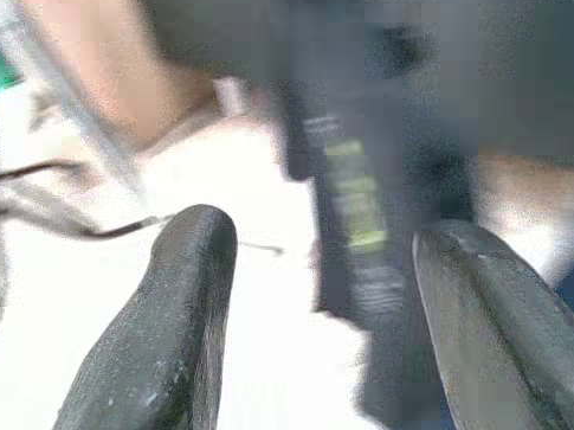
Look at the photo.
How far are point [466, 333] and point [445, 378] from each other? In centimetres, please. 1.5
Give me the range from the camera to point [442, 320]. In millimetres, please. 87
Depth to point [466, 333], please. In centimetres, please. 7.7
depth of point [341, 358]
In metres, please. 0.863
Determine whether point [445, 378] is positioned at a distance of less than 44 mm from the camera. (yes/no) no
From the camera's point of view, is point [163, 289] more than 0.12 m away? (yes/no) no
